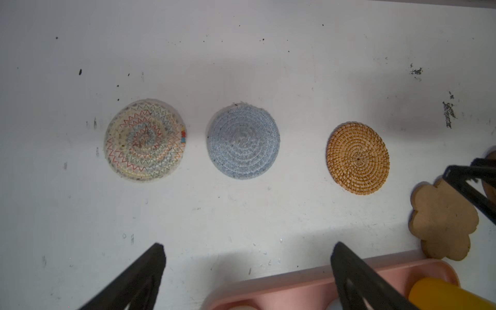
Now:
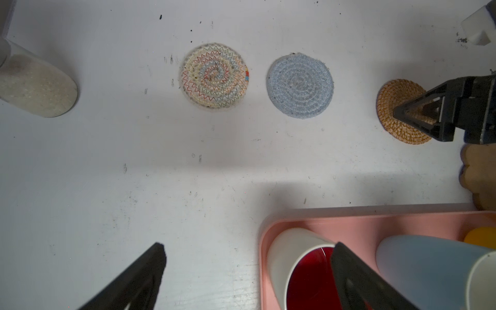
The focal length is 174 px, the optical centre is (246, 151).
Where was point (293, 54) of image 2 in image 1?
[235, 106]
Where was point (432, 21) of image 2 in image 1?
[386, 52]
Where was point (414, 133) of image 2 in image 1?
[364, 183]
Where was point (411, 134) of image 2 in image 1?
[360, 184]
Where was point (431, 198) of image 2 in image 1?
[381, 249]
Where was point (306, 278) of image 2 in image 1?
out of view
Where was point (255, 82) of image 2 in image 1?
[193, 141]
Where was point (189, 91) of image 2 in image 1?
[116, 163]
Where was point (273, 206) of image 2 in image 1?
[216, 281]
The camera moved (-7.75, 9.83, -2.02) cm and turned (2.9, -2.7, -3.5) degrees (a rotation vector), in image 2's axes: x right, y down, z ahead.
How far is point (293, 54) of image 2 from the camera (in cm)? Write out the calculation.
Match in image 1: (235, 106)
Lens distortion: small, but non-square pixels can throw off triangulation
Estimated depth ≈ 28.6 cm
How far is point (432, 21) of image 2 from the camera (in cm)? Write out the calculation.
Match in image 1: (386, 52)
Lens distortion: small, but non-square pixels can throw off triangulation
Estimated depth ≈ 33.6 cm
